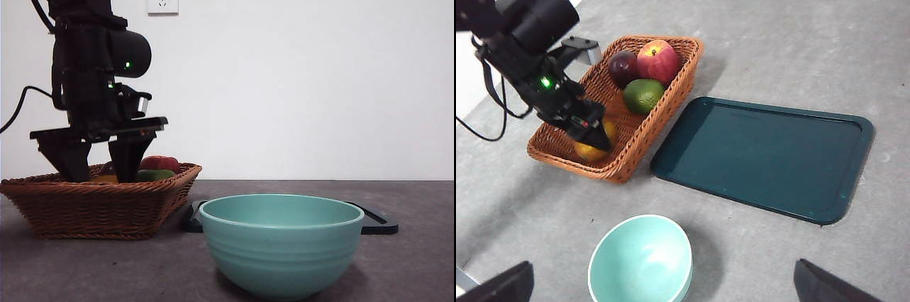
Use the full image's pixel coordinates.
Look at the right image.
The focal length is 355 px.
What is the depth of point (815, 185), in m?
0.42
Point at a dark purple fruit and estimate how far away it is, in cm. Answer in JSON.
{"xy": [624, 68], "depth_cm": 59.3}
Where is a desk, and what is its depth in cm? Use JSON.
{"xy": [894, 68], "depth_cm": 49.0}
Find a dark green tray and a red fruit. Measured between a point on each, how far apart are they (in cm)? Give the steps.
Dark green tray: pixel (764, 157), depth ≈ 47.1 cm
Red fruit: pixel (657, 61), depth ≈ 55.4 cm
Difference across the image ≈ 21.1 cm
Depth difference = 55.4 - 47.1 = 8.3 cm
Distance = √(difference across the image² + depth difference²) = √(21.1² + 8.3²) = 22.7 cm
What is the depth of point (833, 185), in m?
0.42
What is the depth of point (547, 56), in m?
0.43
